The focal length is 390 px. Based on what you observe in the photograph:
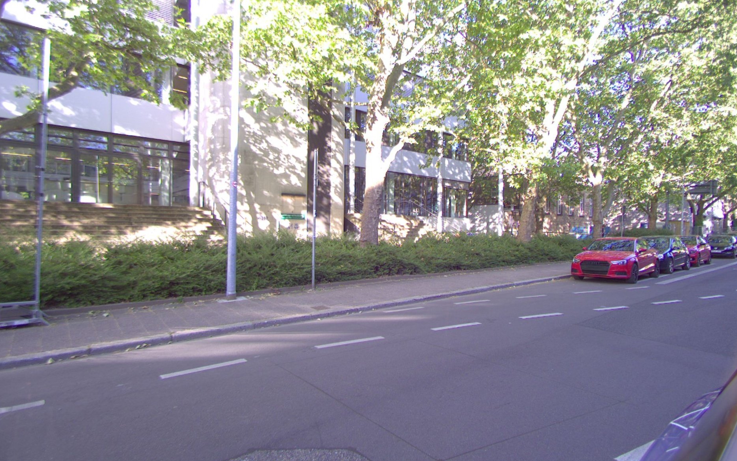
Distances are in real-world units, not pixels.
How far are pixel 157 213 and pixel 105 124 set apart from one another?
621 cm

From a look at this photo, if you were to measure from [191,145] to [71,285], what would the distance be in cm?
1084

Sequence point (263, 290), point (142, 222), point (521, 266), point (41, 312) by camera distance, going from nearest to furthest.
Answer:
point (41, 312), point (263, 290), point (142, 222), point (521, 266)

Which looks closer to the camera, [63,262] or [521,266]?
[63,262]

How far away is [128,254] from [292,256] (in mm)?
3458

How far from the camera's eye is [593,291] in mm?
10072

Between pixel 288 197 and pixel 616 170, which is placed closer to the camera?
pixel 288 197

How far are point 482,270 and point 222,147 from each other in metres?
11.5

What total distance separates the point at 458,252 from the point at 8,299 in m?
11.4

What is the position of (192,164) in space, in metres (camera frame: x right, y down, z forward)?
(-7.28, -2.64, 16.14)

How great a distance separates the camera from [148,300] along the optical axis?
7.18 m

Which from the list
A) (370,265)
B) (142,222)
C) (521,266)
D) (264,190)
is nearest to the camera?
(370,265)

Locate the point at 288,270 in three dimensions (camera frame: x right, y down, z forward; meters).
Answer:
(-1.91, 0.92, 9.34)

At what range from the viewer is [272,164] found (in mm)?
17374

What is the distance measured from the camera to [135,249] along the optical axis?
8103 mm

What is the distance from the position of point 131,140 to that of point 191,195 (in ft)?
30.9

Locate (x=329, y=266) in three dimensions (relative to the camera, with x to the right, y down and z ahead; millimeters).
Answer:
(-991, 891, 9997)

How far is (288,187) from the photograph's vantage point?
1792 centimetres

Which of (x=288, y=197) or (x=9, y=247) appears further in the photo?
(x=288, y=197)

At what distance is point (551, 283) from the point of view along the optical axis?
1188 cm

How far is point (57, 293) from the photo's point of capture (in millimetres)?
6576

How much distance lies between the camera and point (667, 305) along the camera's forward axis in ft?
26.6

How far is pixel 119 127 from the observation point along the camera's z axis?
17761mm
